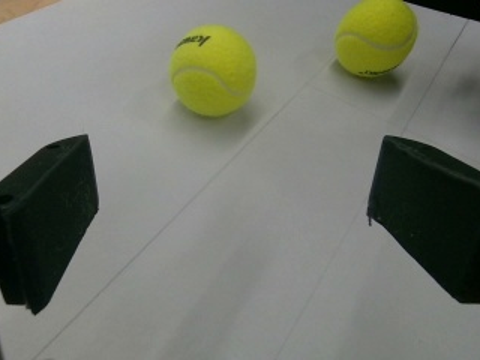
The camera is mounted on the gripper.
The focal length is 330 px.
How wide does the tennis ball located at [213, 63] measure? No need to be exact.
about 6 centimeters
